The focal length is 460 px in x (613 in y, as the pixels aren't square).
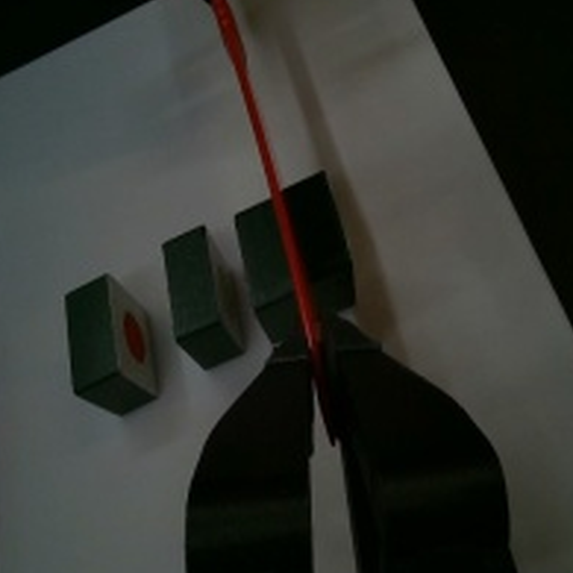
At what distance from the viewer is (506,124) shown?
0.729ft

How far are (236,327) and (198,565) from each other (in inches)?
5.53

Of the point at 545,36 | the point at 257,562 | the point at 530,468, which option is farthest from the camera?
the point at 545,36

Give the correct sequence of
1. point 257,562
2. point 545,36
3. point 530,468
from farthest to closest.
point 545,36 → point 530,468 → point 257,562

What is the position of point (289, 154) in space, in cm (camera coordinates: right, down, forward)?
(0.2, -5.1, 23.7)

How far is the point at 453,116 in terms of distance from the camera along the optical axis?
227 millimetres

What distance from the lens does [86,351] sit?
198 millimetres

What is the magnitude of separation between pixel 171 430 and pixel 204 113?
0.13m

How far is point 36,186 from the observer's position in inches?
10.11

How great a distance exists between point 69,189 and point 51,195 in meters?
0.01

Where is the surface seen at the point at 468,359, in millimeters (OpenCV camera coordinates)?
(79, 24, 197)

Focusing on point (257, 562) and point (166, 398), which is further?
point (166, 398)

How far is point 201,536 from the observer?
71 millimetres

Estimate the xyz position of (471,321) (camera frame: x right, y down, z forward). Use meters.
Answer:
(0.082, 0.012, 0.201)

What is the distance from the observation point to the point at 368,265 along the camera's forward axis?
8.48 inches

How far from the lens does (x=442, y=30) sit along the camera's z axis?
0.24 m

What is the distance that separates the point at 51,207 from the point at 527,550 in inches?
10.13

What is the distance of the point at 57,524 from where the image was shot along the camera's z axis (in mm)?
211

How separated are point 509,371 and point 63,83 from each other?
265mm

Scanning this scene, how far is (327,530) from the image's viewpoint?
18.9cm

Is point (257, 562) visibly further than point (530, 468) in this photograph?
No

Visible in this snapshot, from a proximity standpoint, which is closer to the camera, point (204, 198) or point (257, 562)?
point (257, 562)

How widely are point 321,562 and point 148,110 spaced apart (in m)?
0.20
